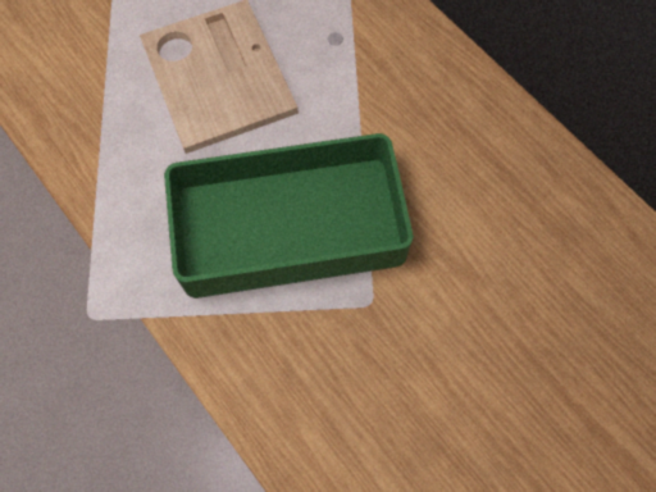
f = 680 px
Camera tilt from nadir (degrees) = 21
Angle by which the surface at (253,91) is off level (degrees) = 0
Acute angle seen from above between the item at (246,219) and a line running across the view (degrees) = 9
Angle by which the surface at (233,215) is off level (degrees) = 0
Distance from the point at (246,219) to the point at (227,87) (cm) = 18
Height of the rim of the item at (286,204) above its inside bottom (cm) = 6
